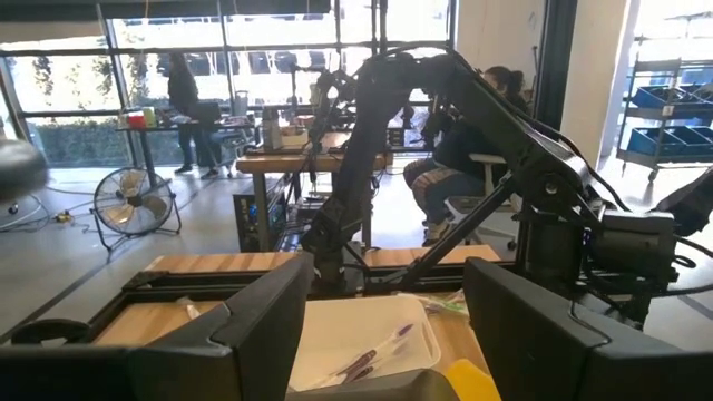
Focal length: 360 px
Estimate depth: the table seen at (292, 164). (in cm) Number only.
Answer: 190
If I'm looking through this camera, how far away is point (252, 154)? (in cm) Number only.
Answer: 205
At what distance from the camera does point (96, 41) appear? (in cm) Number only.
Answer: 406
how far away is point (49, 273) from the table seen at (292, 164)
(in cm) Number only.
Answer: 211
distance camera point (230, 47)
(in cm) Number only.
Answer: 410
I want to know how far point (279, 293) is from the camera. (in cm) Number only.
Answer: 8
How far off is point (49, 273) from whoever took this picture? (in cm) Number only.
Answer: 256
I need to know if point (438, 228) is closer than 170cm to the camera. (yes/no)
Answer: no
